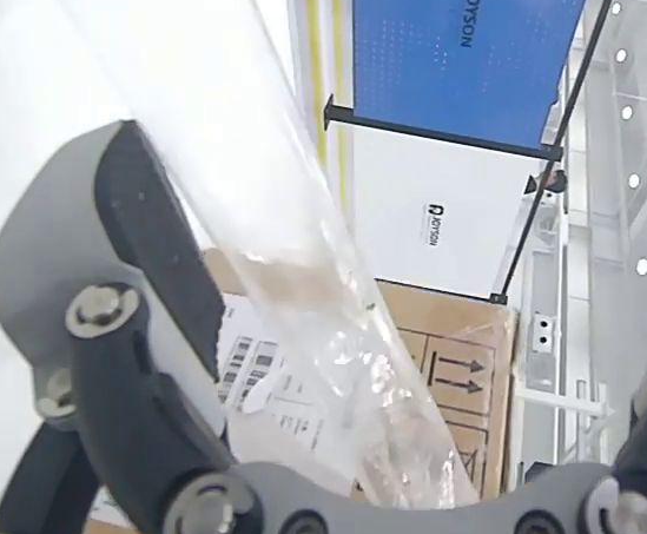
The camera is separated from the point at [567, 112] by 231.4 cm.
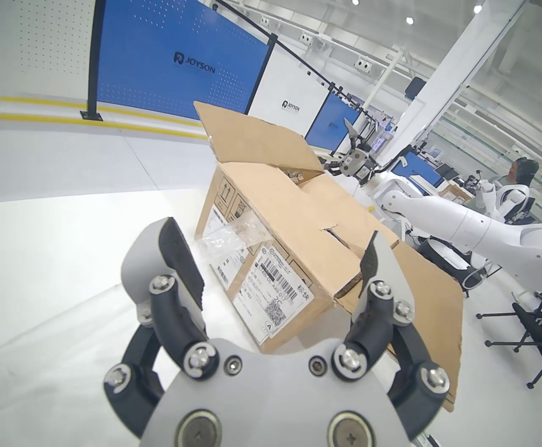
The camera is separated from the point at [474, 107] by 538.6 cm.
